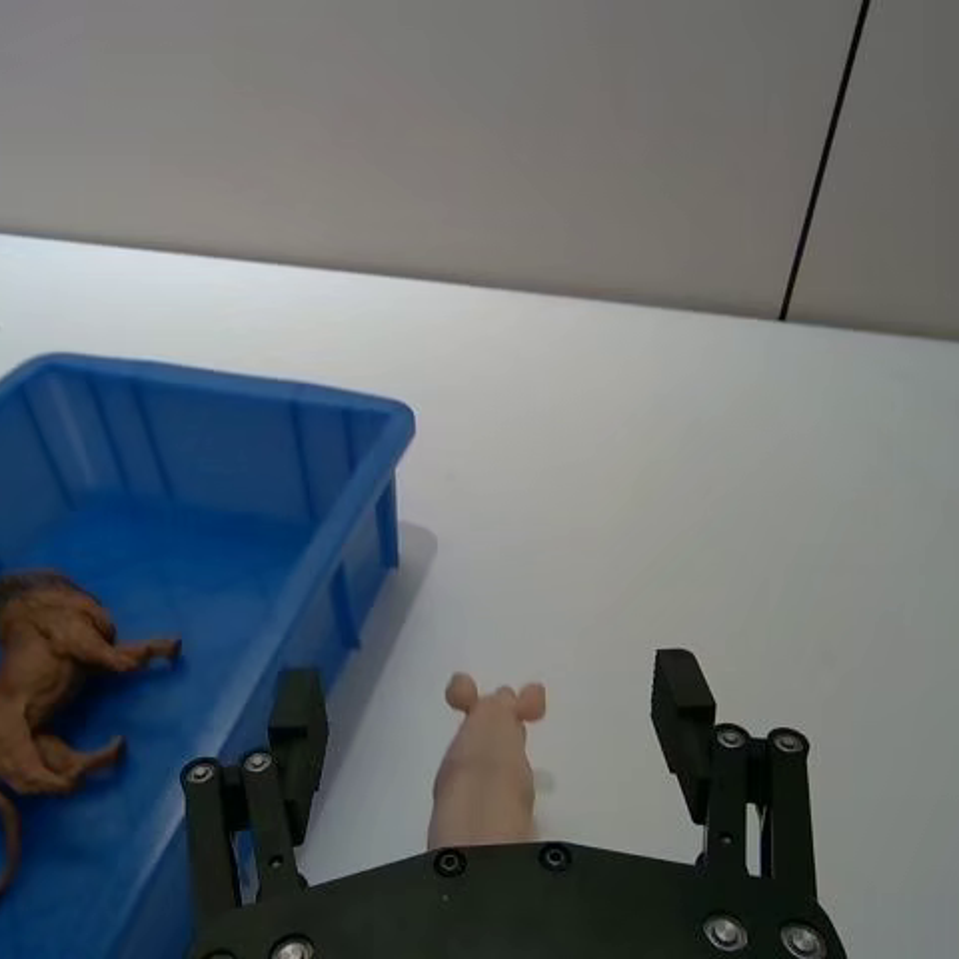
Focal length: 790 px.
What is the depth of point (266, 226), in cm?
57.7
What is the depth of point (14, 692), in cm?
25.7
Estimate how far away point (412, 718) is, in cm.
28.9
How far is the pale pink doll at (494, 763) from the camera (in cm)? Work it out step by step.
Physical size ≈ 2.6 cm
Edge pixels: (442, 760), (532, 766)
Size in pixels = √((532 - 442)² + (766 - 760)²) = 90 px
Distance = focal length · physical size / size in pixels = 790 · 2.6 / 90 = 22.8 cm
